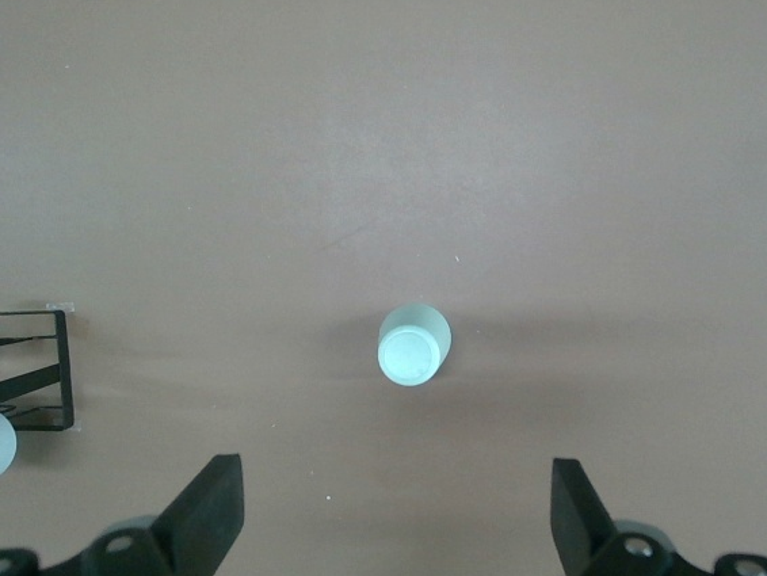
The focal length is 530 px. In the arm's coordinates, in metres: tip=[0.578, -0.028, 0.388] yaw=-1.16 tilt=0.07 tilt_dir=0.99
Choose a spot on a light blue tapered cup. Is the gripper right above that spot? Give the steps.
Light blue tapered cup: pixel (413, 332)
Where the gripper would land: (436, 317)
Gap right in the picture: about -0.019 m
Gap up in the picture: about -0.006 m
Picture right, in the arm's axes = (cos(yaw), sin(yaw)) = (cos(-1.16), sin(-1.16)) = (0.399, -0.917)
Picture up, in the arm's axes = (-sin(yaw), cos(yaw)) = (0.917, 0.399)
Move = gap right * picture right + gap up * picture up = -0.019 * (0.399, -0.917) + (-0.006) * (0.917, 0.399) = (-0.013, 0.015) m
Target = tip + move = (0.578, -0.028) + (-0.013, 0.015) = (0.565, -0.013) m
Distance to move = sqrt((-0.013)^2 + 0.015^2) = 0.01985 m
Lined up (within 0.02 m)? 0.01985 < 0.02, so yes
